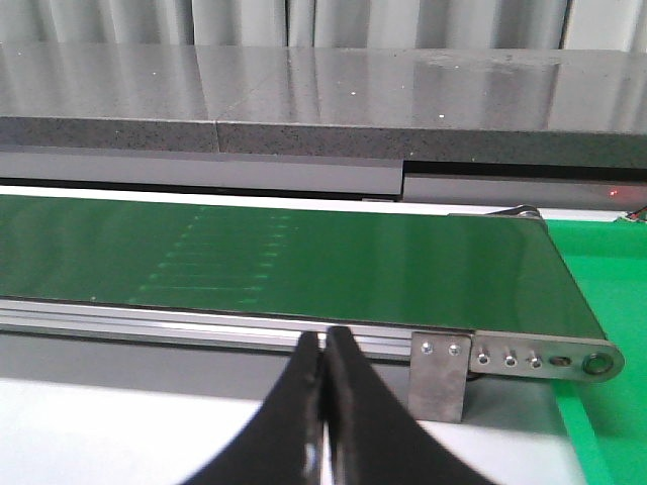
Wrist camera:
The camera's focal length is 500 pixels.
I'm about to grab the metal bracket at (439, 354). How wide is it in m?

0.033 meters

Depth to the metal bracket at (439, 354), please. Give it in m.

0.296 meters

